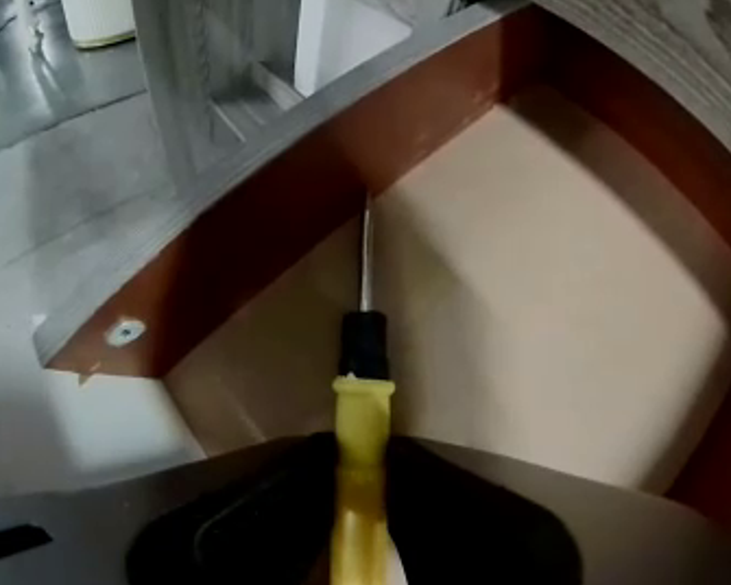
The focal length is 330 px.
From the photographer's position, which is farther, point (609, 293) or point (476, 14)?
point (609, 293)

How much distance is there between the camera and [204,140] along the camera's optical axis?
679 mm

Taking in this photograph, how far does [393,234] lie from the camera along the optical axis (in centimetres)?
12.9

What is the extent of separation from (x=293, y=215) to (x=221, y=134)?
747mm

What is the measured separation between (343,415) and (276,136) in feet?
0.283

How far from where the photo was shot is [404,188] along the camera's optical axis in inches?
5.22

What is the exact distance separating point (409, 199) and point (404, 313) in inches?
1.86

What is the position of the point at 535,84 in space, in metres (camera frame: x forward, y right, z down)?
(0.139, 0.088, -0.106)

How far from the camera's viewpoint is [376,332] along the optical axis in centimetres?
11.3

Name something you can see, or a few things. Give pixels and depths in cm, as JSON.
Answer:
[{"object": "open drawer", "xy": [598, 258], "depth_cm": 11.7}, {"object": "screwdriver", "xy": [356, 509], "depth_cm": 9.9}]

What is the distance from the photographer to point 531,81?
5.43 inches

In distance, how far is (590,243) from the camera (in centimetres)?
11.9

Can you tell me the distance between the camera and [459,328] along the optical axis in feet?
0.386

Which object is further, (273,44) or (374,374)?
(273,44)

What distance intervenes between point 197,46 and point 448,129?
649mm

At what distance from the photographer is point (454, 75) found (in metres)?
0.097

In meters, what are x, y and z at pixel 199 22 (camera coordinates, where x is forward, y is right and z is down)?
(0.455, -0.306, -0.492)

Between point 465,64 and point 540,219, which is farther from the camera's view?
point 540,219
